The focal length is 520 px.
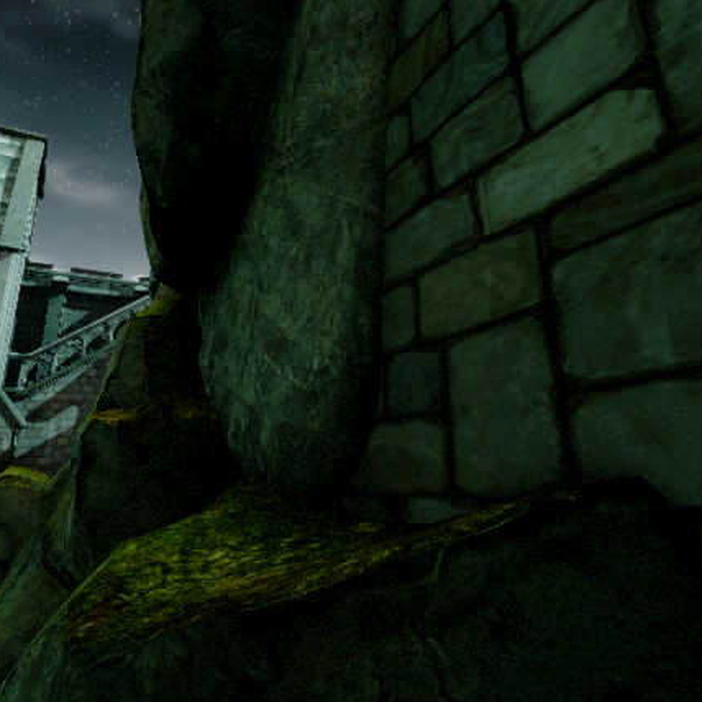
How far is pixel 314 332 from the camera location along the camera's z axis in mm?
3995

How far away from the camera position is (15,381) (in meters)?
23.4

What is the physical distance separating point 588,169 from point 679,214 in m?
0.49

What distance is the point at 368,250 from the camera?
3699 mm

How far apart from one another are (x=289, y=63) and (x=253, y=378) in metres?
3.01

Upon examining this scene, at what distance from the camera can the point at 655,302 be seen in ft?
6.12

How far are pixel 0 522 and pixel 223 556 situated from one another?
17.1 metres

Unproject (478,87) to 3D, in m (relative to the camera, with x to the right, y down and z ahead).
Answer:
(0.74, -1.53, 2.83)

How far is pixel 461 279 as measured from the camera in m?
2.86

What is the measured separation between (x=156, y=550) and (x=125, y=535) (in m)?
3.67

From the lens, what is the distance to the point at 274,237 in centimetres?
463

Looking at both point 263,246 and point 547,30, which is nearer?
point 547,30

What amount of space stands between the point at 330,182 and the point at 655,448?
307 centimetres

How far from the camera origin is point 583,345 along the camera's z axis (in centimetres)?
214

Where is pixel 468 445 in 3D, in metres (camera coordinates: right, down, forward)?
(0.62, 0.47, 2.74)

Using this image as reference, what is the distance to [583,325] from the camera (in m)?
2.14

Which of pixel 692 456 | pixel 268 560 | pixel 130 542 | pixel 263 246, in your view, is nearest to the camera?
pixel 692 456

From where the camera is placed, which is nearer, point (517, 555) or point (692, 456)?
point (692, 456)

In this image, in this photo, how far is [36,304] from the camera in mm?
24198

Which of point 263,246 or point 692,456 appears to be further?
point 263,246

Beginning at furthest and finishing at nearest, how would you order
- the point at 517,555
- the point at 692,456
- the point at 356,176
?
the point at 356,176
the point at 517,555
the point at 692,456

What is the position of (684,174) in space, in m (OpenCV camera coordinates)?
(1.24, -0.65, 1.77)

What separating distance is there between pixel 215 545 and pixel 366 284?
6.08 feet
